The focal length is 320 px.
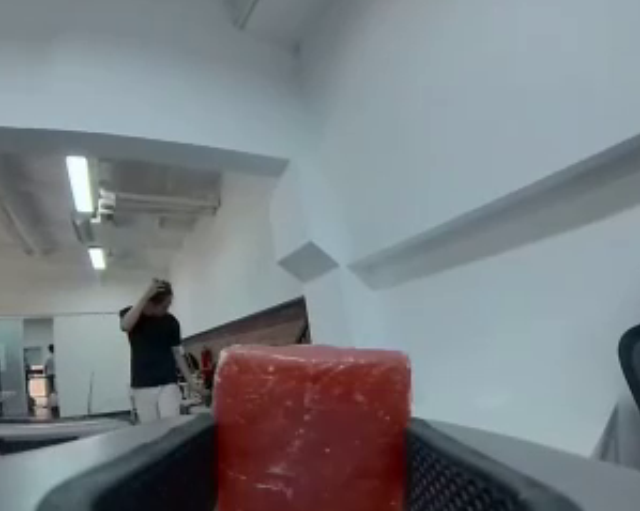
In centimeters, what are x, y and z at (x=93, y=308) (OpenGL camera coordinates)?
(-429.7, -101.1, -535.6)

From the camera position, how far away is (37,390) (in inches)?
187.34

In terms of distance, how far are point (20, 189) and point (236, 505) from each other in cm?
505.2

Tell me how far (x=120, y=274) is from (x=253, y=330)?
4.26 metres

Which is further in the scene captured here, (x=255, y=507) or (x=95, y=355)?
(x=95, y=355)

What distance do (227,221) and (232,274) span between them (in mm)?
583

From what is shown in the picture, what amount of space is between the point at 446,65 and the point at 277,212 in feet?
3.92

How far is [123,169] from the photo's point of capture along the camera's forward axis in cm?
315.8

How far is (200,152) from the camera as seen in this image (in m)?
1.60

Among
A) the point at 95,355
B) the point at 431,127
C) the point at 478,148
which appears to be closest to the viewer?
the point at 478,148

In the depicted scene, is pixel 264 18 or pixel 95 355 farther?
pixel 95 355

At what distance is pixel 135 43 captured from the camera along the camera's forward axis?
1468 millimetres

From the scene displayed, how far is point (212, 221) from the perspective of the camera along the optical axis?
12.562ft

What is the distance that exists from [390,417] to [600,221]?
3.749 feet

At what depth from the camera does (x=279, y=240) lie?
1874mm

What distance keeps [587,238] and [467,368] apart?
26.97 inches

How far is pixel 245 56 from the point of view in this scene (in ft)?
6.05

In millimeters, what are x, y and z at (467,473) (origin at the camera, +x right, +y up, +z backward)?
(40, -59, -73)

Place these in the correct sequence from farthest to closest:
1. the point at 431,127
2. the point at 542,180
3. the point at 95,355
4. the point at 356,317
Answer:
1. the point at 95,355
2. the point at 356,317
3. the point at 431,127
4. the point at 542,180

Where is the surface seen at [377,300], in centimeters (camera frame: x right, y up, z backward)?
(30.5, -23.8, -167.9)

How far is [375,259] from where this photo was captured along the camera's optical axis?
1544 mm

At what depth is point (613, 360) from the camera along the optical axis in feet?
2.56

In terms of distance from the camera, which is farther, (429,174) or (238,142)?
(238,142)
